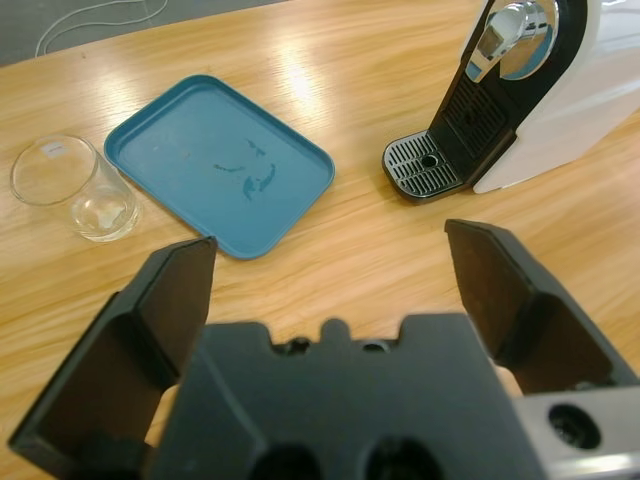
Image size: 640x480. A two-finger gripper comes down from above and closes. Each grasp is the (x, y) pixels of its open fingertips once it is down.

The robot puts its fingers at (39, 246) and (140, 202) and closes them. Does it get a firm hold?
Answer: No

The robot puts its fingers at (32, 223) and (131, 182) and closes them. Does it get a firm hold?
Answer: Yes

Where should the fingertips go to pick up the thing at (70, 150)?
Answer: [[32, 219], [112, 153]]

